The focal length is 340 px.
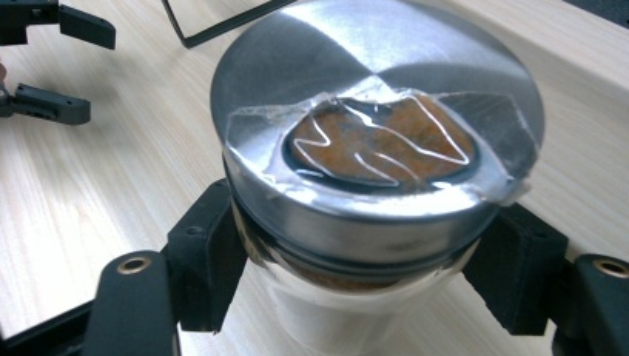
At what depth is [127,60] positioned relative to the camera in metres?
0.349

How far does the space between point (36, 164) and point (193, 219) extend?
0.278 meters

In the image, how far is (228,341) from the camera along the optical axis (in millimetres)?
200

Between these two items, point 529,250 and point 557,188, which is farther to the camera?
point 557,188

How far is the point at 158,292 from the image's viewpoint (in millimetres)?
59

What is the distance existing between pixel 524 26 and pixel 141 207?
44.9 centimetres

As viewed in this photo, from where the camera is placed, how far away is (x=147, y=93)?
1.058 feet

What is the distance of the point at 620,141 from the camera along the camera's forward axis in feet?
0.967

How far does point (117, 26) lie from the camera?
383 millimetres

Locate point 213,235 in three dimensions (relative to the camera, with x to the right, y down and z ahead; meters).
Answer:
(-0.021, 0.012, 0.071)

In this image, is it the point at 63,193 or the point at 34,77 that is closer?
the point at 63,193

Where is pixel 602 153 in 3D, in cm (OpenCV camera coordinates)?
(25.0, -2.1, 28.7)

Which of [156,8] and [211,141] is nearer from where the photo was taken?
[211,141]

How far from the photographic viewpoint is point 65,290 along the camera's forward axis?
0.215m

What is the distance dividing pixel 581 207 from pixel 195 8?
44.7cm

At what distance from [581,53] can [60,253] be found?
0.522 meters

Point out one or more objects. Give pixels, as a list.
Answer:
- lid [375, 122]

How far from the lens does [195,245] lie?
0.227 feet
